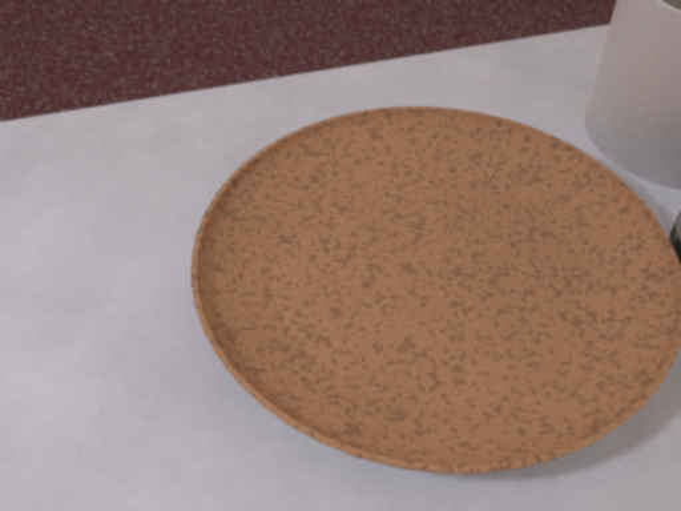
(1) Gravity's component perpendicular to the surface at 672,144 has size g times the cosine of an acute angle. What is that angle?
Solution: Around 88°.
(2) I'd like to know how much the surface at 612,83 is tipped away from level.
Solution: Around 89°.
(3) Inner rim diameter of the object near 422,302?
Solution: Around 8 inches.
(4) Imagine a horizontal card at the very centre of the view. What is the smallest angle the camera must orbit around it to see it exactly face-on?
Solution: Around 43°.
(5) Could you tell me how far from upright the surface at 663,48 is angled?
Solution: Around 1°.
